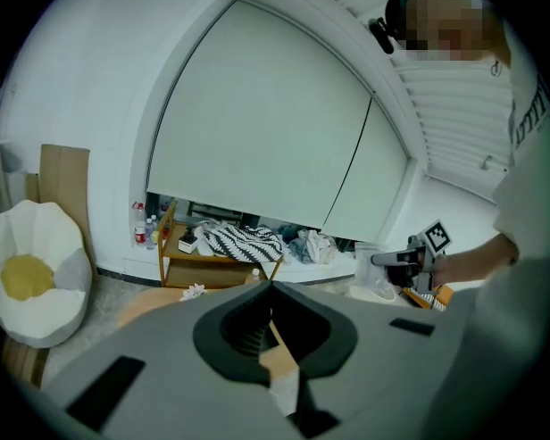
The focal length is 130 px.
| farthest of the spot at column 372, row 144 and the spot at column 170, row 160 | the spot at column 372, row 144 |
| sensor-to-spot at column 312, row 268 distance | 1517 millimeters |
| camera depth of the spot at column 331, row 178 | 1333 millimeters |
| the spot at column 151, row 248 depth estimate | 775 millimeters |
